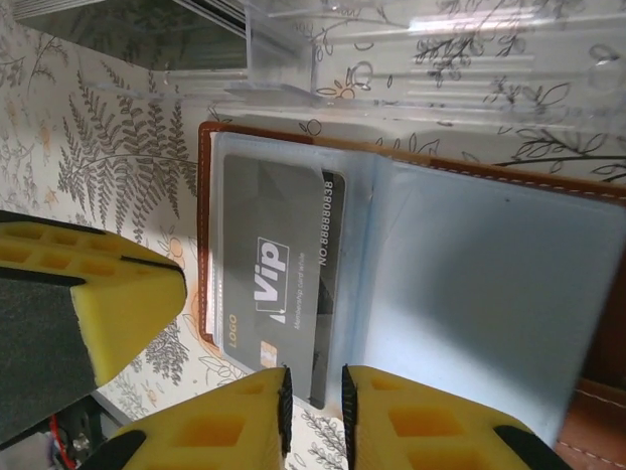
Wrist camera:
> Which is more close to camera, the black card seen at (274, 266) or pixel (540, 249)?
Pixel (540, 249), by the look of it.
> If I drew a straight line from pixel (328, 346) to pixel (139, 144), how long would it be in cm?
I get 14 cm.
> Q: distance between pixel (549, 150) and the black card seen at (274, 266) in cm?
Somewhere around 9 cm.
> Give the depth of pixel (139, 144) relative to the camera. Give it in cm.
It's 20 cm away.
